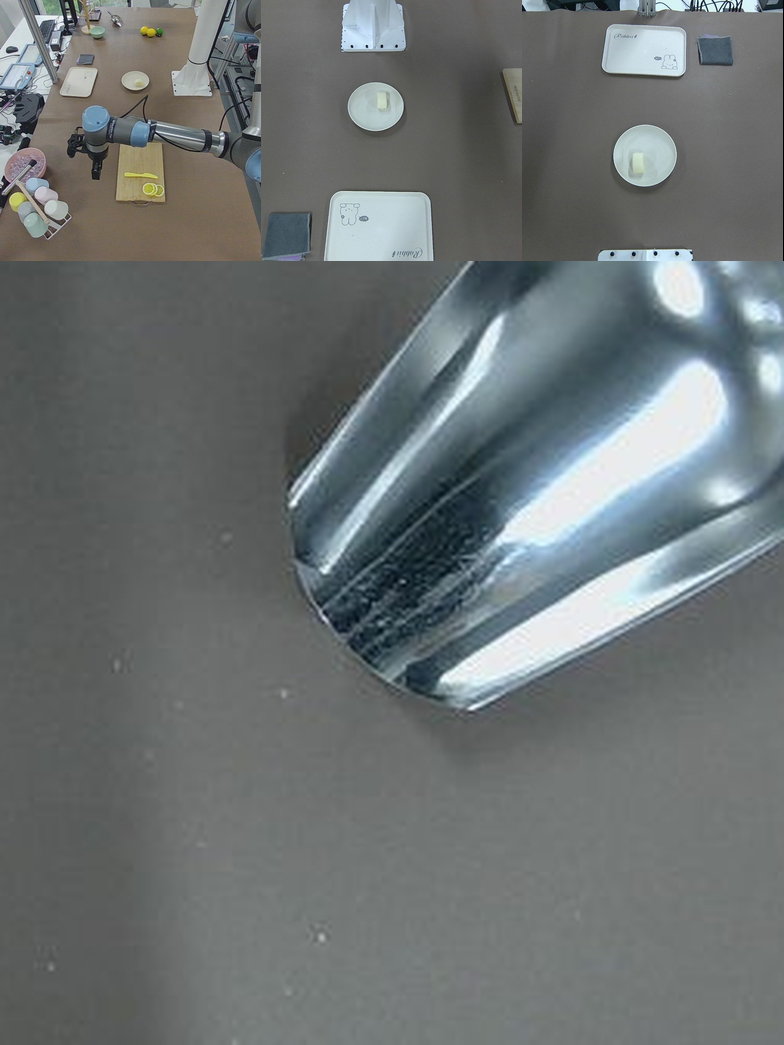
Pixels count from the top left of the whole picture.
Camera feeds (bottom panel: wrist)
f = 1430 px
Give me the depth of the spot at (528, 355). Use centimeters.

34.5 centimeters

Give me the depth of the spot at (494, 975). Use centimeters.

37.3 centimeters

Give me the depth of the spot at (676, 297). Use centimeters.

34.7 centimeters

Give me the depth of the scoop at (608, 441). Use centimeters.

34.9 centimeters

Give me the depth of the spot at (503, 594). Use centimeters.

35.3 centimeters

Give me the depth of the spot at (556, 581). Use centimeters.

35.1 centimeters

